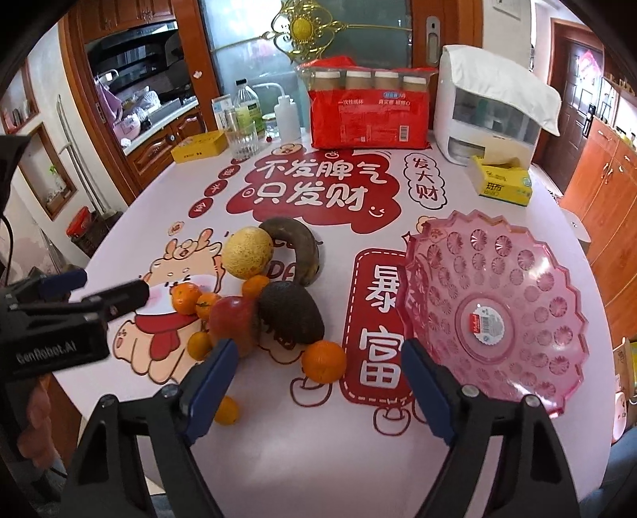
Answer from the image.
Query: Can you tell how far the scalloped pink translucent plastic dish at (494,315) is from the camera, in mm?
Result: 254mm.
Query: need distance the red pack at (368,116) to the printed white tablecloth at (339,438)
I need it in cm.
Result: 58.0cm.
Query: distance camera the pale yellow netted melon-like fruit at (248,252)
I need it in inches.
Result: 11.1in.
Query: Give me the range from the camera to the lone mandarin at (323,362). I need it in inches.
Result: 8.7in.
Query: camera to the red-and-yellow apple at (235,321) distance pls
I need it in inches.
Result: 9.1in.
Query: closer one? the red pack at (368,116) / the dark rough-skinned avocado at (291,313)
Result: The dark rough-skinned avocado.
